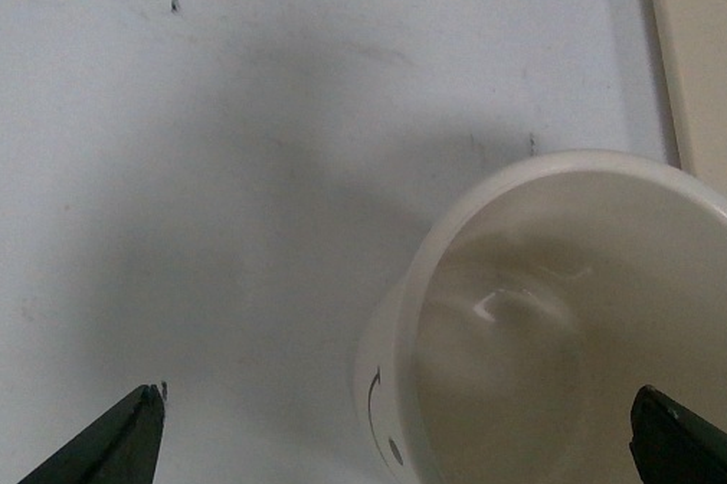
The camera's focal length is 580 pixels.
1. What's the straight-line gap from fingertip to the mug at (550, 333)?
5 inches
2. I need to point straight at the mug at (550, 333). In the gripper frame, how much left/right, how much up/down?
right 3 inches; down 2 inches
